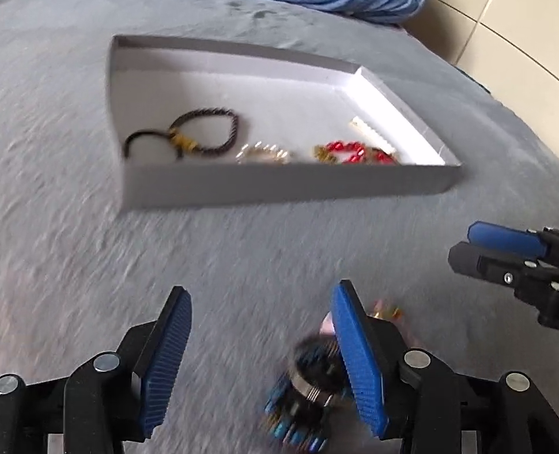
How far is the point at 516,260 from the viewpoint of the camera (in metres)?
0.160

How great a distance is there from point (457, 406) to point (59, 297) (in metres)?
0.162

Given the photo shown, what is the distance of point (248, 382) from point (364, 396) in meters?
0.081

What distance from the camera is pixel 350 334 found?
0.100 metres

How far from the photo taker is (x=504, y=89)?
122.0 centimetres

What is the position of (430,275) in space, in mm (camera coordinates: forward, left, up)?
(237, -108, -36)

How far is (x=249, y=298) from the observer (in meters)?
0.179

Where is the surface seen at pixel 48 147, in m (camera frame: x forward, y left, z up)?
(0.199, 0.156, 0.052)

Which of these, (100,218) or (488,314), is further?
(488,314)

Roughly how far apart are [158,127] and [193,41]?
0.117m

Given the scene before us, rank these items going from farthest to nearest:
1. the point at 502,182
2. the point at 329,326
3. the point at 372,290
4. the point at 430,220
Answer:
1. the point at 502,182
2. the point at 430,220
3. the point at 372,290
4. the point at 329,326

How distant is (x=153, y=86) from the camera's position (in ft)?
0.938

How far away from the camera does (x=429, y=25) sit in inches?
58.93

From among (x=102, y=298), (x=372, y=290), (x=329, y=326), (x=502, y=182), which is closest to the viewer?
(x=102, y=298)

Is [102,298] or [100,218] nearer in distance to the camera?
[102,298]

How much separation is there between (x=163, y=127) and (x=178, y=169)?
93mm

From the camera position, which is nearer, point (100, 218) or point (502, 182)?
point (100, 218)

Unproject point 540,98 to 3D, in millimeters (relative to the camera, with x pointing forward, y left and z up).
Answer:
(1072, -1056, 493)

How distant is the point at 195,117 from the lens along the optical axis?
0.273 metres

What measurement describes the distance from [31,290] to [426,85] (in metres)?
0.713

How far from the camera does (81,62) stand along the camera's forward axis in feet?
0.936

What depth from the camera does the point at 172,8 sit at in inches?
18.72

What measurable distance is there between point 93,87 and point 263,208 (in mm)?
188
